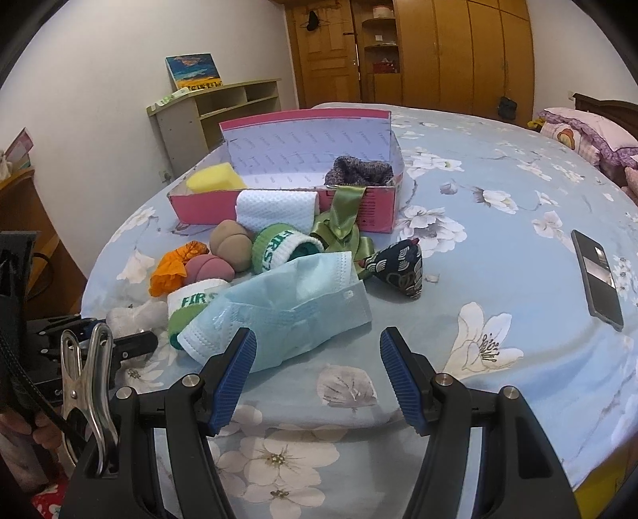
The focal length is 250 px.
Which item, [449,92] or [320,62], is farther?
[320,62]

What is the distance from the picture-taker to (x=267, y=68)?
206.9 centimetres

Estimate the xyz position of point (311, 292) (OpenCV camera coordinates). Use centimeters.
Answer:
(-0.6, 1.5, 15.6)

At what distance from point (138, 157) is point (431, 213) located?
1.597 meters

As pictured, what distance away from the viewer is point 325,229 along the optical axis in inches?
8.27

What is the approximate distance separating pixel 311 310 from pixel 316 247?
0.185ft

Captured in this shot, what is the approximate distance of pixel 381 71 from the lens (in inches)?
85.95

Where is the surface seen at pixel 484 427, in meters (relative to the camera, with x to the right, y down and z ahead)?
(0.058, 0.057, 0.059)

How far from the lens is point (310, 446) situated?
0.112 metres

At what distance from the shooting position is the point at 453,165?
34.0 centimetres

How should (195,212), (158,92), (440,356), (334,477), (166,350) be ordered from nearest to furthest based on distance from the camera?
(334,477) < (440,356) < (166,350) < (195,212) < (158,92)

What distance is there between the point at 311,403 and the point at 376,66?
3.336 metres

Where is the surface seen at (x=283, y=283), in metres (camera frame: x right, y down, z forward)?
(-0.022, 0.009, 0.147)

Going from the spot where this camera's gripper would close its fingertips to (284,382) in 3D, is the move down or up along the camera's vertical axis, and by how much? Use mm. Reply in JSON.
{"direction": "down", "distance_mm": 38}

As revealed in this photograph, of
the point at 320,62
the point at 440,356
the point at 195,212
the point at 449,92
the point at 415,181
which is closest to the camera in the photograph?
the point at 440,356

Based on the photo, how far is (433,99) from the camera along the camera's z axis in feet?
6.589

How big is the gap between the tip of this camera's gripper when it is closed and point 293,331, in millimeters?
26

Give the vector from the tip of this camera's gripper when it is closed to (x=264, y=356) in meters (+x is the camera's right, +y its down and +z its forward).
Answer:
(-0.036, 0.018, 0.014)

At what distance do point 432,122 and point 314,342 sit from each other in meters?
0.870

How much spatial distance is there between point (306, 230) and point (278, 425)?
0.161 metres

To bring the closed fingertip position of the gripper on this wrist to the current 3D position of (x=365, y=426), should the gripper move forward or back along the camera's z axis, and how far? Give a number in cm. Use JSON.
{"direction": "back", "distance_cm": 1.9}

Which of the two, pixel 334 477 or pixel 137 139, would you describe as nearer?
pixel 334 477

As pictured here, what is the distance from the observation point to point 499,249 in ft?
0.644

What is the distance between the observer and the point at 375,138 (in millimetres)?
309

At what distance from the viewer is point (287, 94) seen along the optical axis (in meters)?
2.624

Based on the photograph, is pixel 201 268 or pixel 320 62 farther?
pixel 320 62

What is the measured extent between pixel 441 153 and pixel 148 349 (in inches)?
21.02
